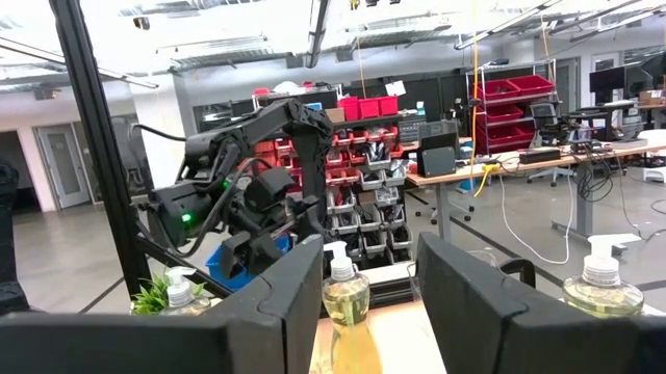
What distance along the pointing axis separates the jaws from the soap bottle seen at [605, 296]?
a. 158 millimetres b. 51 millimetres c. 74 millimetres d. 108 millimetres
a. 158 millimetres
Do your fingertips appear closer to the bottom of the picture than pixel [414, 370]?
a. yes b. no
b. no
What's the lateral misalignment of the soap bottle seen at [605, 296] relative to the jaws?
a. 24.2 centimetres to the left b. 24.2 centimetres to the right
b. 24.2 centimetres to the right
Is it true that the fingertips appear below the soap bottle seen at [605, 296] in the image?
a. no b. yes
a. no
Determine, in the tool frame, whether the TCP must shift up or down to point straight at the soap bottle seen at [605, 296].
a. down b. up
a. down
